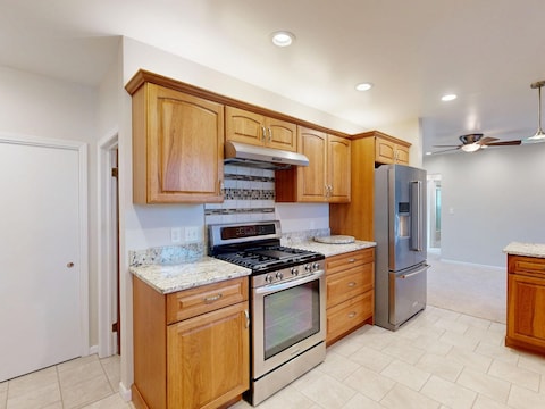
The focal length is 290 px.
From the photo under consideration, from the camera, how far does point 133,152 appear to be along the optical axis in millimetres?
2093

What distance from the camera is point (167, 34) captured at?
2.06 m

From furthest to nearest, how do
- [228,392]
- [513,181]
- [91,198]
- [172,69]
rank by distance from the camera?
[513,181]
[91,198]
[172,69]
[228,392]

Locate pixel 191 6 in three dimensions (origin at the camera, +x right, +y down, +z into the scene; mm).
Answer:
(-481, -1190, 1762)

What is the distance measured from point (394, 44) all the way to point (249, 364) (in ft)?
8.27

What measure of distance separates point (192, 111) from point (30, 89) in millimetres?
1572

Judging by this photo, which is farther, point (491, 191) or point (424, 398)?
point (491, 191)

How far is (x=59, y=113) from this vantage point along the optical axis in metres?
2.65

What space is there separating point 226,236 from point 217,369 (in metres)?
1.01

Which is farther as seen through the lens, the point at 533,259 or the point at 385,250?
the point at 385,250

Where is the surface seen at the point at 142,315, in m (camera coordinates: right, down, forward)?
(-0.84, 0.72, 1.93)

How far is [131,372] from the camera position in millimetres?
2130

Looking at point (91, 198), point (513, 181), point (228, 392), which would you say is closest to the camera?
point (228, 392)

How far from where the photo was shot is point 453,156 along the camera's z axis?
6105 millimetres

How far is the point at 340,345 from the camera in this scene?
2.76 meters

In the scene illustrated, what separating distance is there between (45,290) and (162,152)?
1779 millimetres

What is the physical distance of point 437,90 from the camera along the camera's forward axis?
9.37ft

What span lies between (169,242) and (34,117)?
1614 mm

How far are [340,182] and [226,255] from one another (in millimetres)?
1544

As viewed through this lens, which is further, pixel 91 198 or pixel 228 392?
pixel 91 198

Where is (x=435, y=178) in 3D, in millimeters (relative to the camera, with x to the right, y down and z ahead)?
(3945, -613, 6674)

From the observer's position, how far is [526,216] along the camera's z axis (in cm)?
523

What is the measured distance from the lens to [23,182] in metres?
2.53
